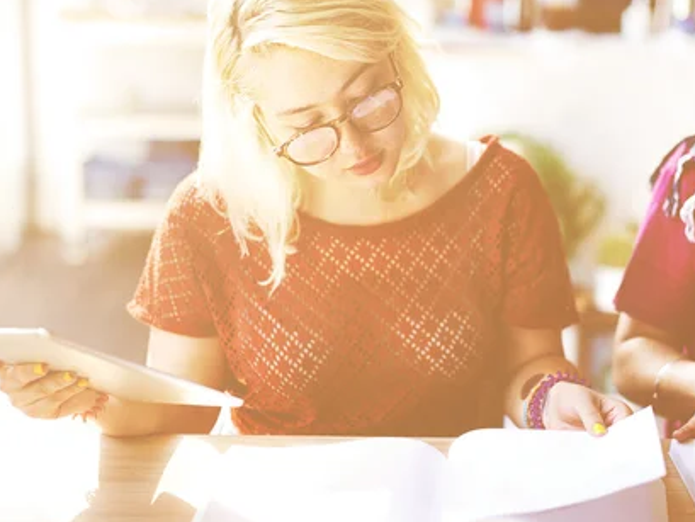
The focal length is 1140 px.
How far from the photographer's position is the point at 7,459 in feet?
3.88

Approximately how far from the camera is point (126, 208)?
4485 millimetres

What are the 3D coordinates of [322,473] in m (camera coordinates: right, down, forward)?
(-0.02, 0.20, 1.09)

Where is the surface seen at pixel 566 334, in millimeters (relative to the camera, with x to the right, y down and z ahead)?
(541, 180, 2779)

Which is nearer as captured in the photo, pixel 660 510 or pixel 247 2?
pixel 660 510

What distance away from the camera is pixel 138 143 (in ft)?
15.7

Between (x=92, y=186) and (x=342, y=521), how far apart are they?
3656 millimetres

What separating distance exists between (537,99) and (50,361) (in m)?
2.28

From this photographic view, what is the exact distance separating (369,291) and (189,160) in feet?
10.2

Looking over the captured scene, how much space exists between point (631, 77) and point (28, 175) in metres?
2.70

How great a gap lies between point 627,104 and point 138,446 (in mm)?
2248

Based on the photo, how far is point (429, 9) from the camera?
11.2 ft

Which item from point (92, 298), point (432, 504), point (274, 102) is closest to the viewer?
point (432, 504)

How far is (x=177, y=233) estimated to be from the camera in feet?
4.82

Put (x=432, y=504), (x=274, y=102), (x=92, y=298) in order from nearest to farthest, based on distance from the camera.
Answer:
1. (x=432, y=504)
2. (x=274, y=102)
3. (x=92, y=298)

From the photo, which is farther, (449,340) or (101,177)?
(101,177)

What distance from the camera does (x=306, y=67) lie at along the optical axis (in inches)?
51.6

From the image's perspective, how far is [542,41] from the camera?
10.4ft

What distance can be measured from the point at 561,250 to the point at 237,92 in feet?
1.59

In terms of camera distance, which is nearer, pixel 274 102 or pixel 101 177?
pixel 274 102

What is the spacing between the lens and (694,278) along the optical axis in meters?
1.52

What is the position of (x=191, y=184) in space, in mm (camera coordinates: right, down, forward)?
(-204, -100, 1495)

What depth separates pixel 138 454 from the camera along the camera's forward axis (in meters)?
1.18
